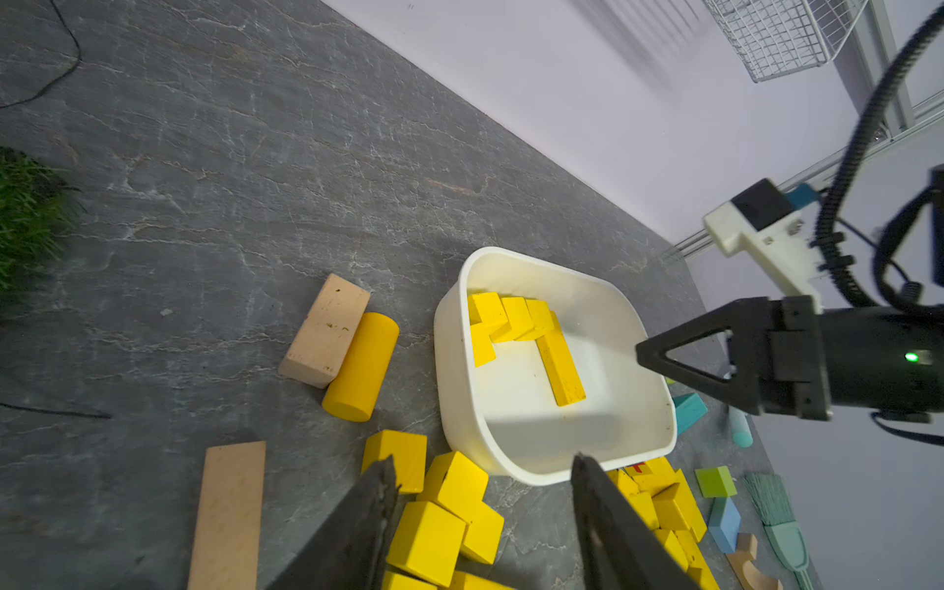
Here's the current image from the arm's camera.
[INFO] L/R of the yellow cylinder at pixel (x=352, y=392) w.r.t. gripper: Left
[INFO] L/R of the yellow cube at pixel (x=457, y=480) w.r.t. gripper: Left
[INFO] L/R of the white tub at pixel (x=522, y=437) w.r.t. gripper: Right
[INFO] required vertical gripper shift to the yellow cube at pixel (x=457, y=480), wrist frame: Down 0.105 m
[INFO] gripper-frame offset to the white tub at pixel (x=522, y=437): Right 0.041 m, down 0.149 m, forward 0.141 m
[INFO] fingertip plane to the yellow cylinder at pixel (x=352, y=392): 0.087 m
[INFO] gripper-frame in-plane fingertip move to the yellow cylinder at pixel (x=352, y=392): Left 0.073 m, down 0.051 m
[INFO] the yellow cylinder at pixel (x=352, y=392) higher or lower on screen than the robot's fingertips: Higher
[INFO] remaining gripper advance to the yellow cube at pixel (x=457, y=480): 0.073 m
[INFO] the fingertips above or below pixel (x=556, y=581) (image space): Above
